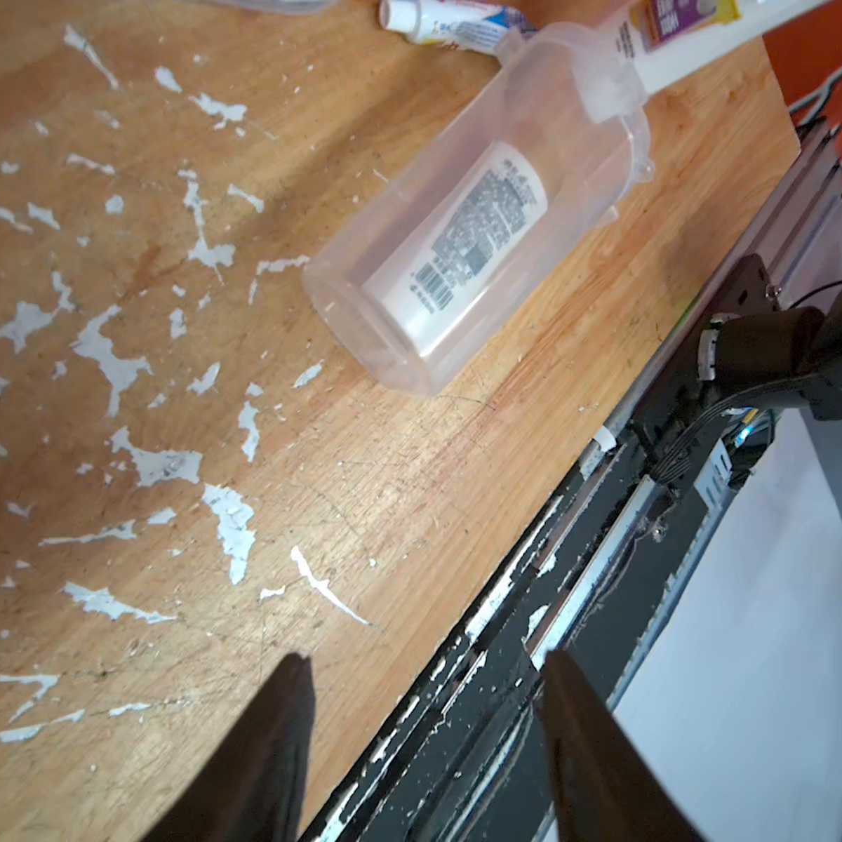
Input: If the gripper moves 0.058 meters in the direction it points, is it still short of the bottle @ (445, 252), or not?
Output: yes
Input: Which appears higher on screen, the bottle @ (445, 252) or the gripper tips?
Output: the bottle @ (445, 252)
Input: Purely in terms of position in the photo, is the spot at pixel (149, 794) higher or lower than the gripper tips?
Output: lower
